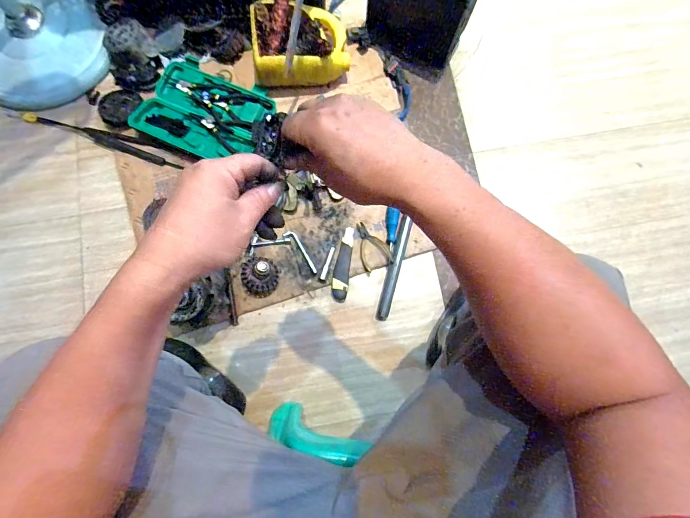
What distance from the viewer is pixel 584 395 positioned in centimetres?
23.9

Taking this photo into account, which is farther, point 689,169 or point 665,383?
point 689,169

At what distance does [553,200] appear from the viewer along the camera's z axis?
84.5cm

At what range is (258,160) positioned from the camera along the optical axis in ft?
0.941

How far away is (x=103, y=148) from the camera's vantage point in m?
0.862

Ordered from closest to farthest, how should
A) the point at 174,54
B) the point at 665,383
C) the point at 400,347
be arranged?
1. the point at 665,383
2. the point at 400,347
3. the point at 174,54

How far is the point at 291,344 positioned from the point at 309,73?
62.5cm

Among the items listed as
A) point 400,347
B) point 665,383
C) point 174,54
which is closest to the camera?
point 665,383

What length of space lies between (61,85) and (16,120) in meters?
0.145

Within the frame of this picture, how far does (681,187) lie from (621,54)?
444 mm

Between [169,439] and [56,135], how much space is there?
93.2 cm

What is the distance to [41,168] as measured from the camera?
87.9 cm

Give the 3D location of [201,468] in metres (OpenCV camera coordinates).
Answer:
(-0.143, 0.209, 0.352)

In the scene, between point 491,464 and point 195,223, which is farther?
point 491,464

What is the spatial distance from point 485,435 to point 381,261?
19.54 inches

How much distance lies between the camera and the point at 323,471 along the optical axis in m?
0.430

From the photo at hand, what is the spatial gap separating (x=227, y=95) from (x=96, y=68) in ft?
1.180

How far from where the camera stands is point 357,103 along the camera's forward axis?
0.262 meters

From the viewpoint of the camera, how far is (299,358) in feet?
2.587

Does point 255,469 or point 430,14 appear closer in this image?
point 255,469

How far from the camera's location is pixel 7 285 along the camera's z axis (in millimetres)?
801

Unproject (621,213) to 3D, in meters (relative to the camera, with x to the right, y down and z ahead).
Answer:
(0.657, -0.108, 0.839)

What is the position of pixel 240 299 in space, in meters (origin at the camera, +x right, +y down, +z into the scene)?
(-0.239, 0.092, 0.802)
